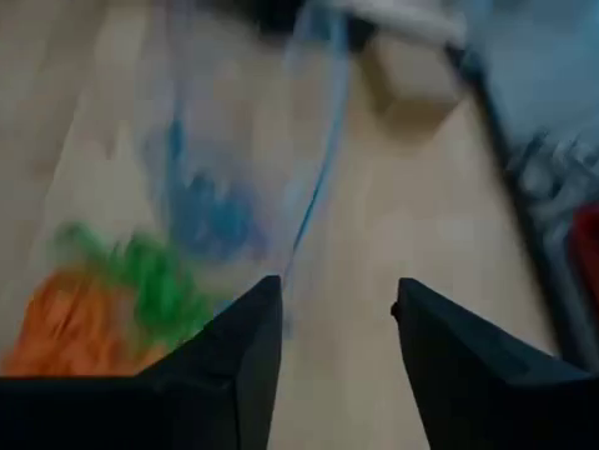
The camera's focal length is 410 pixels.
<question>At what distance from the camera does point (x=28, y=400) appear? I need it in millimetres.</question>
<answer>In camera coordinates, point (x=28, y=400) has a depth of 36 mm.</answer>
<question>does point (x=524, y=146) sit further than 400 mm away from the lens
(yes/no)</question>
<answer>yes</answer>
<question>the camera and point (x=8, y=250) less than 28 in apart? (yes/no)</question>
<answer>yes</answer>
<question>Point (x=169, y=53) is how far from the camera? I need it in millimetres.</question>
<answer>The range from the camera to point (x=169, y=53) is 462 mm.</answer>
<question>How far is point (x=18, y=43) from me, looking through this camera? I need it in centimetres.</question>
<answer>The estimated depth of point (x=18, y=43) from the camera is 39.6 cm.</answer>
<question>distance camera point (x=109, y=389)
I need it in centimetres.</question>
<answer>Point (x=109, y=389) sits 3.6 cm from the camera.</answer>
